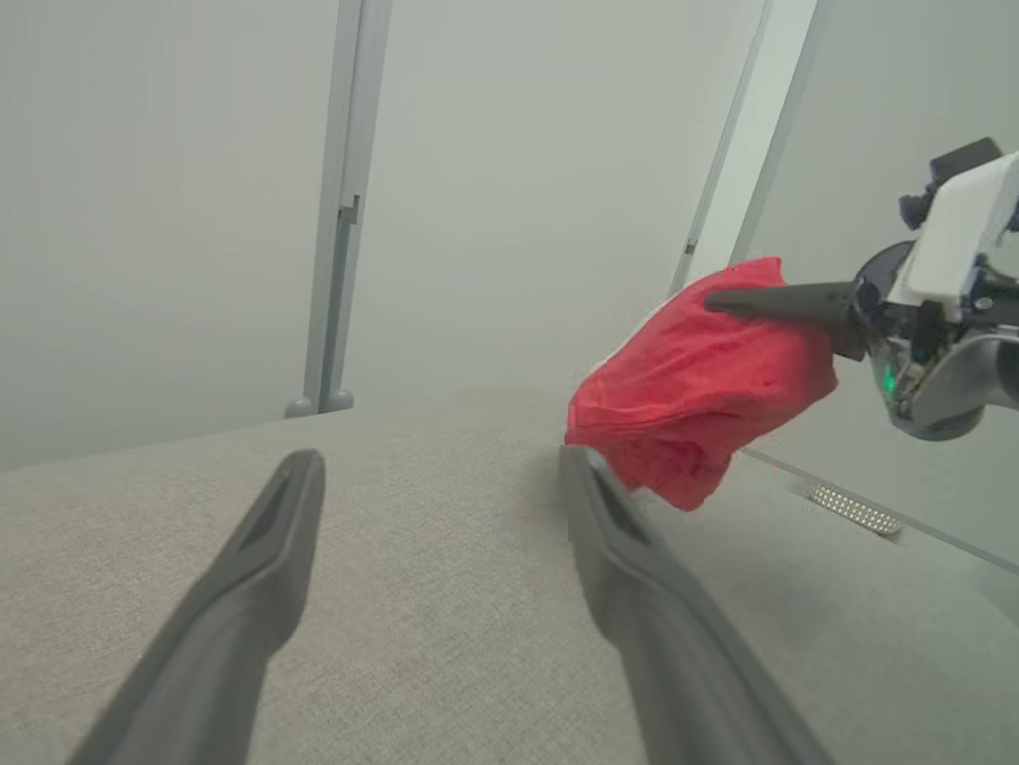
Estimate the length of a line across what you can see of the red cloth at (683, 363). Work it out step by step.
Physical span ≈ 8.9 cm
Opposite edges: (647, 321), (751, 441)
Span in pixels = sqrt((751 - 647)^2 + (441 - 321)^2) = 159 px
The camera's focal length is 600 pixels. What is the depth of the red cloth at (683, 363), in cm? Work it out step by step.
Depth = focal length * physical span / span in pixels = 600 * 8.9 / 159 = 33.6 cm
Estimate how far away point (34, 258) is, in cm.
52.5
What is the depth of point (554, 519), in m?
0.35
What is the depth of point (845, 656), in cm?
29.6
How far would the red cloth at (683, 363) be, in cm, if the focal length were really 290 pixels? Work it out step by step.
Depth = focal length * physical span / span in pixels = 290 * 8.9 / 159 = 16.2 cm
